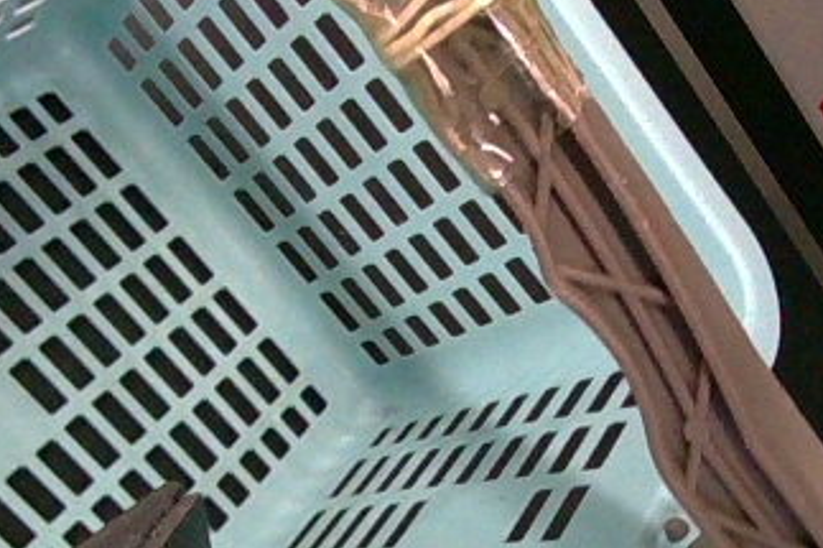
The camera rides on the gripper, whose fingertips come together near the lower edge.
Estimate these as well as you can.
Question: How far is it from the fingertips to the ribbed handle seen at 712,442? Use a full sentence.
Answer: Right now, the ribbed handle seen at 712,442 is 2.2 centimetres from the gripper tips.

